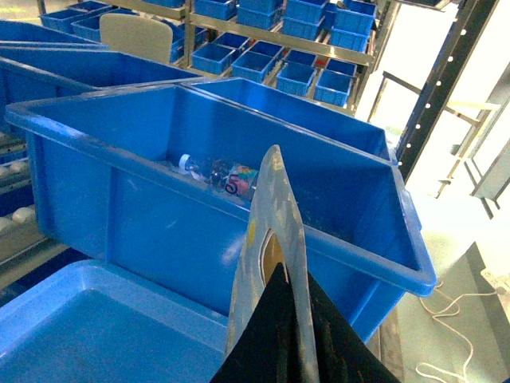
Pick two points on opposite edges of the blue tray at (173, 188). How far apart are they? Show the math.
True span ≈ 42.8 cm
Endpoints: (27, 135), (434, 284)
Apparent span = √((434 − 27)² + (284 − 135)²) = 433 px
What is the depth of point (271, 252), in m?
0.112
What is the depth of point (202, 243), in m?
0.333
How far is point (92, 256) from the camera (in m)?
0.404
